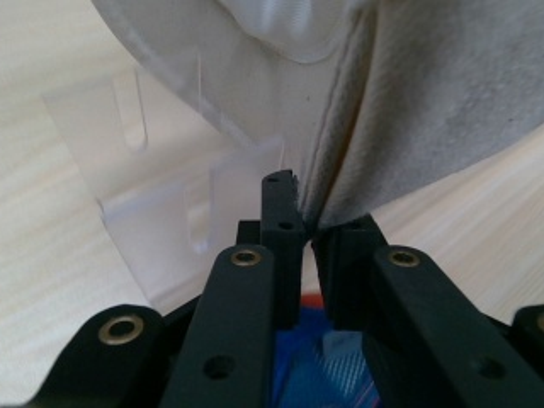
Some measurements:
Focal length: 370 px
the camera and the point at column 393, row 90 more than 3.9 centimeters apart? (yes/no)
yes
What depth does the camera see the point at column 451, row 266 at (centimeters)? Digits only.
17.8
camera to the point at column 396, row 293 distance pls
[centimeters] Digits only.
6.7
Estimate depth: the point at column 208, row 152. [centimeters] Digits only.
20.8
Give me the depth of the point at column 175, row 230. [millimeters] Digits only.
130
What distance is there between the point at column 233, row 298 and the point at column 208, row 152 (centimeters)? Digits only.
15.3
